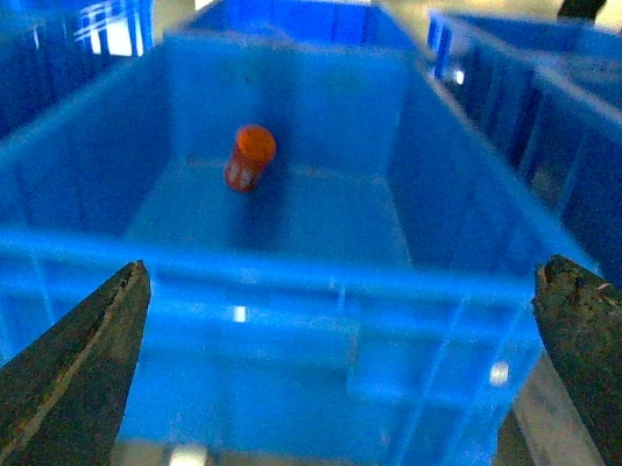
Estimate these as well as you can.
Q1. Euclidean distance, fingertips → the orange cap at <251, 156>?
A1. 44.0 centimeters.

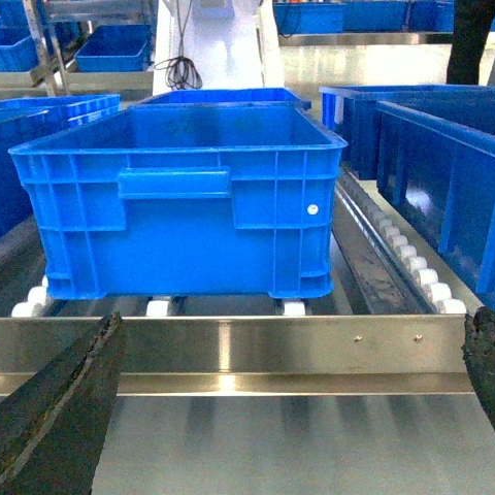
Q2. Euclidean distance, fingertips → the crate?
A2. 30.6 centimeters.

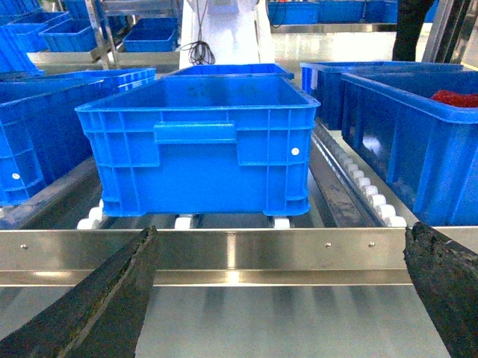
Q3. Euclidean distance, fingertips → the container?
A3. 30.7 centimeters.

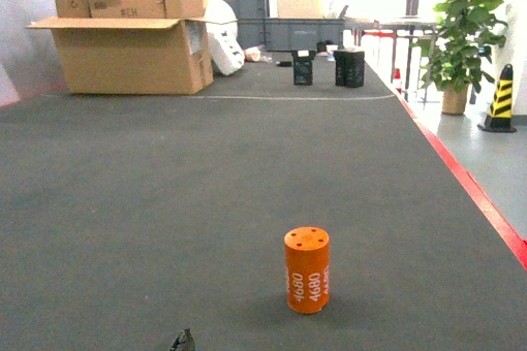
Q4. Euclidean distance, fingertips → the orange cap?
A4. 30.3 centimeters.

